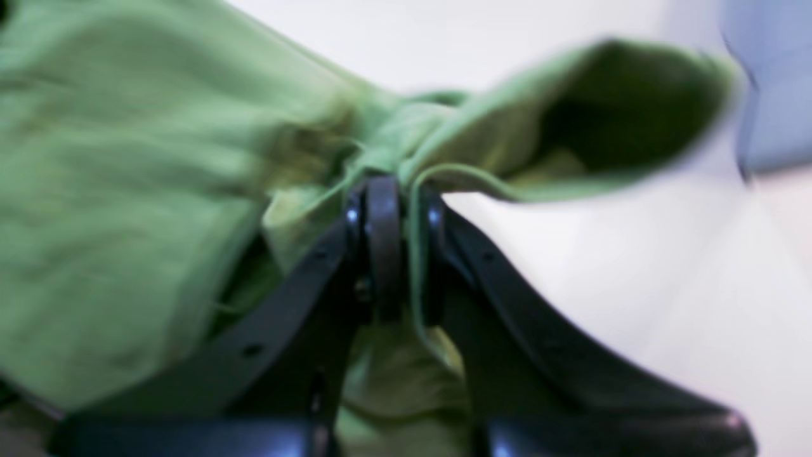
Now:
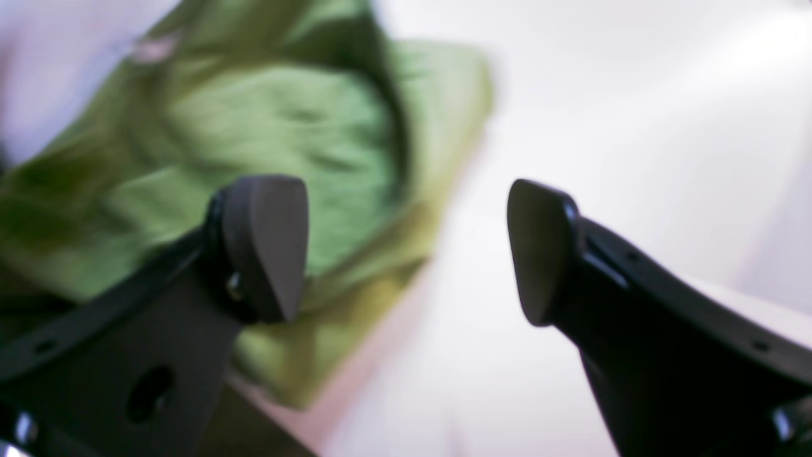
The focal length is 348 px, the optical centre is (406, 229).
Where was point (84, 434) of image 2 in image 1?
on the gripper
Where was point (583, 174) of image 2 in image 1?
[415, 84]
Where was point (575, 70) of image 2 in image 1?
out of view
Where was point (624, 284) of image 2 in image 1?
on the gripper
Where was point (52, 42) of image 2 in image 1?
out of view
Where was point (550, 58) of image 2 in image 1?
out of view
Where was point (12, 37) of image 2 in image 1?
out of view
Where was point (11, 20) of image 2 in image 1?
out of view
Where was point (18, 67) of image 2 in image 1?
out of view
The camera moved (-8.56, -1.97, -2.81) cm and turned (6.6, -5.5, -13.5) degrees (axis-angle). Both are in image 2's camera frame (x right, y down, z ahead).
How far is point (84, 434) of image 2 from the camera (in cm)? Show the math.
Same point in image 1: it moves with the camera, so can't triangulate
Estimated depth ≈ 4.8 cm
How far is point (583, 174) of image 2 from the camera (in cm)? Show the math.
Same point in image 1: (415, 84)
Lens distortion: small
Without the rotation = (415, 84) rotated by (-6.6, 5.5, 13.5) degrees = (476, 137)
Disparity in x = 476 − 583 = -107 px
Pixels from centre = 476 − 406 = 70 px
Depth = (focal length × move right − pixels from centre × move ahead) ÷ disparity = (348 × (-8.56) − 70 × (-2.81)) ÷ (-107) = (-2978.88 − (-196.7)) ÷ (-107) = -2782.18 ÷ (-107) = 26.0 cm
